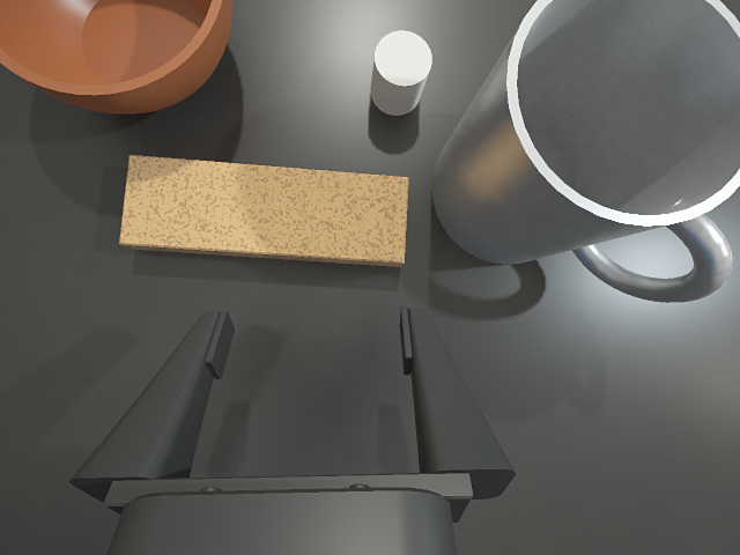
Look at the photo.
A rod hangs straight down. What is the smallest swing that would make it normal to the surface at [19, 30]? ~70 degrees
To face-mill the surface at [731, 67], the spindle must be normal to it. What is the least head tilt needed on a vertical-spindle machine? ~90 degrees
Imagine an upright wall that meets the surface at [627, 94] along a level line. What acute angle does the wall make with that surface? ~0 degrees
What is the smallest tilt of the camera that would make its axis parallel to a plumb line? ~6 degrees
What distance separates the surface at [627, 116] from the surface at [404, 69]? ~9.8 centimetres
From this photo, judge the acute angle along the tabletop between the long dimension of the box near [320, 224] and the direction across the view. ~3 degrees
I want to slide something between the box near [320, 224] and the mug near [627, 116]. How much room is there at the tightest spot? ~1.5 centimetres
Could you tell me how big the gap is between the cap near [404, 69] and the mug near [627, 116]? ~2.5 centimetres
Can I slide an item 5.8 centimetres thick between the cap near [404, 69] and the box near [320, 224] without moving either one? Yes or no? No
